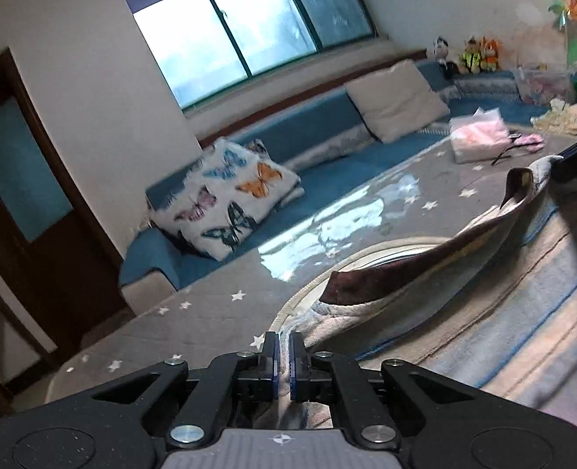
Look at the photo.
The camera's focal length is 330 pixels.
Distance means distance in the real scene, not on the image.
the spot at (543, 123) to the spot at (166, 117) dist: 208 centimetres
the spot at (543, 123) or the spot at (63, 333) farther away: the spot at (63, 333)
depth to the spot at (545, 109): 135 centimetres
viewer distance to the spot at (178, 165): 192 centimetres
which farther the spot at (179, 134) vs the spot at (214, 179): the spot at (179, 134)
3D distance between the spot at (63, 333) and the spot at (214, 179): 167 centimetres
